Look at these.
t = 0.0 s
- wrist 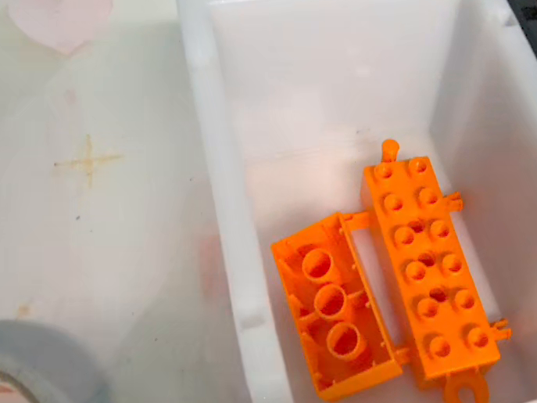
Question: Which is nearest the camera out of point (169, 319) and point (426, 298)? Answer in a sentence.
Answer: Between point (426, 298) and point (169, 319), the nearer to the camera turns out to be point (426, 298).

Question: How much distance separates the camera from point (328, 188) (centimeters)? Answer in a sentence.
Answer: Point (328, 188) is at a depth of 26.0 centimeters.

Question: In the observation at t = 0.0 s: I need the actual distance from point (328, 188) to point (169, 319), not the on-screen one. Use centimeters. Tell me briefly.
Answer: Straight-line distance, point (328, 188) to point (169, 319): 9.2 centimeters.

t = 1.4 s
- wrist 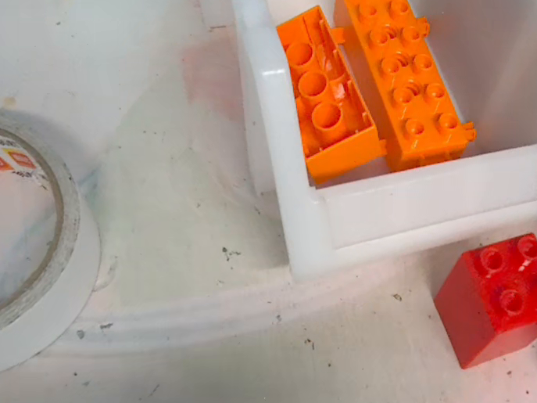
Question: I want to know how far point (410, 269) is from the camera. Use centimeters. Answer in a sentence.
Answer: In camera coordinates, point (410, 269) has a depth of 22.2 centimeters.

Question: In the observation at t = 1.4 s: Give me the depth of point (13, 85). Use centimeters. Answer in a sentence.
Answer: The range from the camera to point (13, 85) is 27.1 centimeters.

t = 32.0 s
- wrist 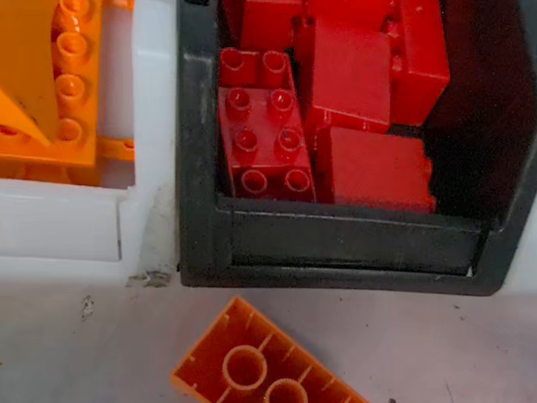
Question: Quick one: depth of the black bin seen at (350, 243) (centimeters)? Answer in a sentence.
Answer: The photo places the black bin seen at (350, 243) at a depth of 18.2 centimeters.

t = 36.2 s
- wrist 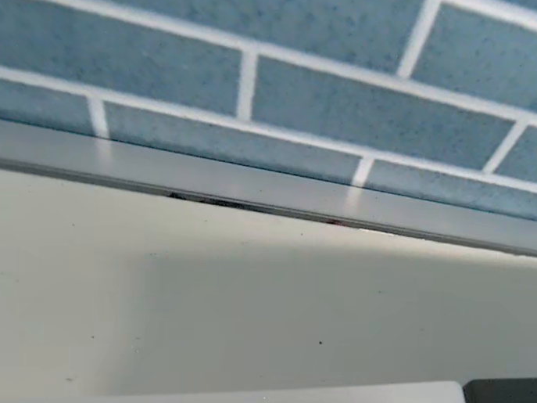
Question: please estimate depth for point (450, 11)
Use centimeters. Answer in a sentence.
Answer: The range from the camera to point (450, 11) is 20.7 centimeters.

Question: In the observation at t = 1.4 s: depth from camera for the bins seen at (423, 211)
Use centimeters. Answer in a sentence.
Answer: By my estimate, the bins seen at (423, 211) are 19.4 centimeters from the camera.

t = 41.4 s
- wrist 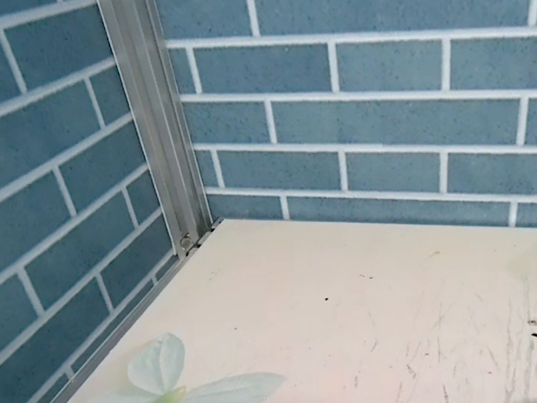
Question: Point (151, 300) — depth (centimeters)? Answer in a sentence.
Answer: The z-distance from the camera to point (151, 300) is 41.5 centimeters.

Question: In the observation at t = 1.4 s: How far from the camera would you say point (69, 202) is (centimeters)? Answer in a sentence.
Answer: The camera sees point (69, 202) at a depth of 21.0 centimeters.

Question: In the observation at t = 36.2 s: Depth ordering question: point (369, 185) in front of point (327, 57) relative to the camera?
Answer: no

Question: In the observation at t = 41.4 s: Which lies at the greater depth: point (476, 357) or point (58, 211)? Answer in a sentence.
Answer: Given point (476, 357) and point (58, 211), the farther one from the lens is point (58, 211).

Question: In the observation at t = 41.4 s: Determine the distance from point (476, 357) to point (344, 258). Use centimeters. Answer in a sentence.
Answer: Between point (476, 357) and point (344, 258), the distance is 14.9 centimeters.

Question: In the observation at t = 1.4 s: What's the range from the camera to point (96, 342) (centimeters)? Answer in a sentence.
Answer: The estimated depth of point (96, 342) from the camera is 20.8 centimeters.

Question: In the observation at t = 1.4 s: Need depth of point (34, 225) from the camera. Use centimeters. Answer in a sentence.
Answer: The photo places point (34, 225) at a depth of 23.4 centimeters.

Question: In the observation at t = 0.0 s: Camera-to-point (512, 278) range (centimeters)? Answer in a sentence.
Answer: From the lens, point (512, 278) is about 20.3 centimeters away.

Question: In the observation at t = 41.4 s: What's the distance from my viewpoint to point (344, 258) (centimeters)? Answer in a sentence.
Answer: The estimated depth of point (344, 258) from the camera is 42.0 centimeters.

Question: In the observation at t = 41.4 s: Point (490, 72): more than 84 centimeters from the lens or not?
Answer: no

